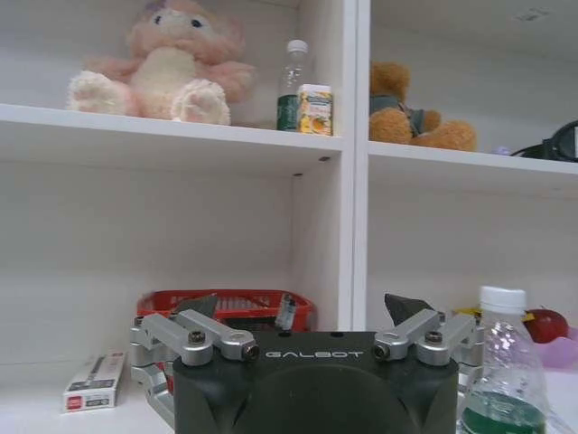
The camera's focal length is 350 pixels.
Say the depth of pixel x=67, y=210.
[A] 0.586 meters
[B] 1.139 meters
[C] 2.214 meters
A
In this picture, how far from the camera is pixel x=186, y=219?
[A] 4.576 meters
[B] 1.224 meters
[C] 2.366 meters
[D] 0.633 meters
D
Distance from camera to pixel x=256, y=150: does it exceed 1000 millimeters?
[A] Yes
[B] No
B
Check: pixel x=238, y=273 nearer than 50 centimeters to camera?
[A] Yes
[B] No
B
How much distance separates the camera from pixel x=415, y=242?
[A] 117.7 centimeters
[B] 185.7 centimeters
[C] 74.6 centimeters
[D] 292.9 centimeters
C
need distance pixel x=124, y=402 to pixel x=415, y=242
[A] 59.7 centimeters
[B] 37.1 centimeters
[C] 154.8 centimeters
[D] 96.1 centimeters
A
